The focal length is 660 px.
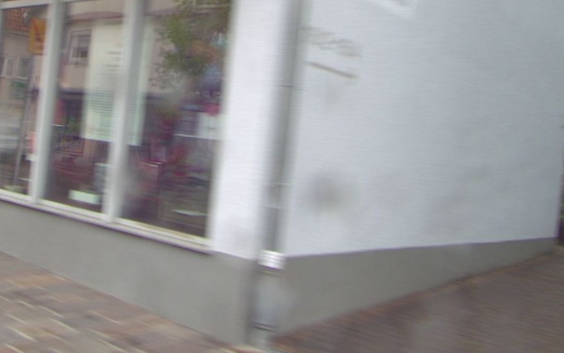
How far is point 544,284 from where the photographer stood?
29.5ft

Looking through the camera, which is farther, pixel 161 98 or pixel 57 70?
pixel 161 98

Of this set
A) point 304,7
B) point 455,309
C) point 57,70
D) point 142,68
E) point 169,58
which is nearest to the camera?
point 304,7

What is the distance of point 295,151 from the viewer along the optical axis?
5193 millimetres

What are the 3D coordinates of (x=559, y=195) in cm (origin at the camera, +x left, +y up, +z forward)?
(-441, -29, 1196)

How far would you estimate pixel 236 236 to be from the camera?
16.0ft

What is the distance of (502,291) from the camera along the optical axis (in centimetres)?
822

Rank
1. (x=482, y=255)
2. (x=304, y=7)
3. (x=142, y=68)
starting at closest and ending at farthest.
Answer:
(x=304, y=7), (x=142, y=68), (x=482, y=255)

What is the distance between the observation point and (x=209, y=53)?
18.2ft

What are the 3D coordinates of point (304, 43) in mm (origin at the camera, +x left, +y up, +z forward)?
(-151, 949, 4969)

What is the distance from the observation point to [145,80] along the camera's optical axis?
6.03 m

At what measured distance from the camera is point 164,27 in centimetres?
1034

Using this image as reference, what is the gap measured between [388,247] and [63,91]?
355 cm

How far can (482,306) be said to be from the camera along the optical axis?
287 inches

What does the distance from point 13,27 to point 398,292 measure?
5.81 m

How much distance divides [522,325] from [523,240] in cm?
405

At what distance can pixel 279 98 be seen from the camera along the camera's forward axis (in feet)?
16.1

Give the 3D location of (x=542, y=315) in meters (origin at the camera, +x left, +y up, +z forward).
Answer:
(-2.49, -1.30, 7.21)

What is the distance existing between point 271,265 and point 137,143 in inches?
75.1

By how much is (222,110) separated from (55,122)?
6.37ft

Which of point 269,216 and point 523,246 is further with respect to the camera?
point 523,246

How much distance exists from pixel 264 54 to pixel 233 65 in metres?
0.27

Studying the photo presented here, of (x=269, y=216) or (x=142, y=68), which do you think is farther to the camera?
(x=142, y=68)
